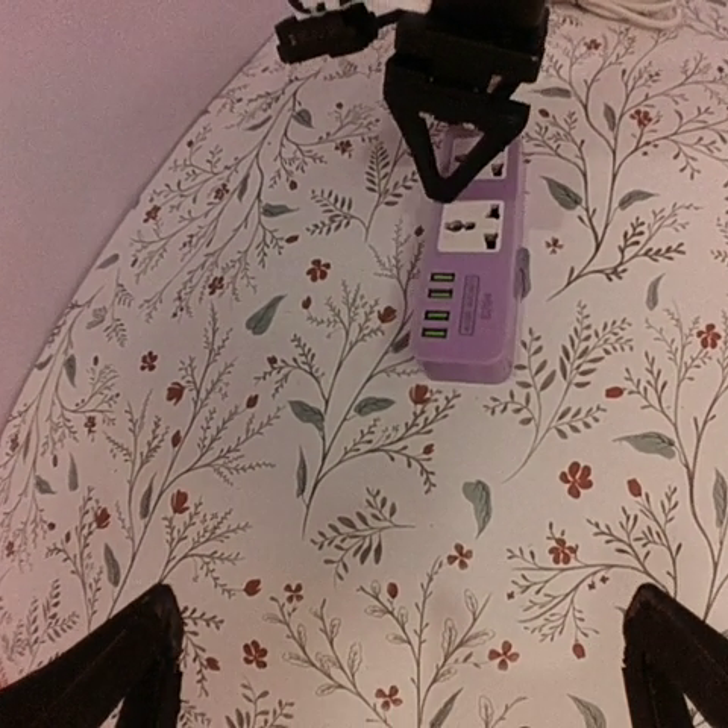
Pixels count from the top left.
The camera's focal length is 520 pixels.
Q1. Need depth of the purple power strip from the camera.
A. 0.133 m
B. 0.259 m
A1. B

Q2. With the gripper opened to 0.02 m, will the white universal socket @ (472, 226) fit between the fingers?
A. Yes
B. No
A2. B

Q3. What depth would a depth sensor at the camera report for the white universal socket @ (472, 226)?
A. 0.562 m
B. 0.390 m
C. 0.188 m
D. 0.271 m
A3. D

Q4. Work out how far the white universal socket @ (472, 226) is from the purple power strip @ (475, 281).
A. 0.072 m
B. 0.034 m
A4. B

